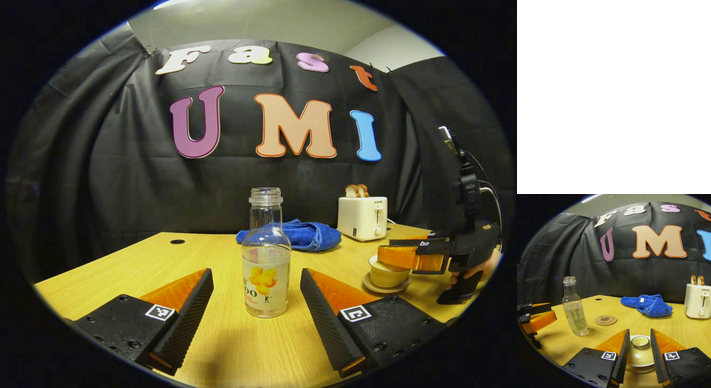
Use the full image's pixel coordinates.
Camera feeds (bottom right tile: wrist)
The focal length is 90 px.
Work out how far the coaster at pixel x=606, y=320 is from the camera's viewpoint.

0.344 m

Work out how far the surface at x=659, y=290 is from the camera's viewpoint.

0.560 m

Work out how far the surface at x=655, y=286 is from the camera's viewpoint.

0.571 m

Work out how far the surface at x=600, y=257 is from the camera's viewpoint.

0.754 m

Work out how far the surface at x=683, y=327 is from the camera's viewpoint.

0.217 m

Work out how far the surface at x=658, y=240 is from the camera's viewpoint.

0.461 m

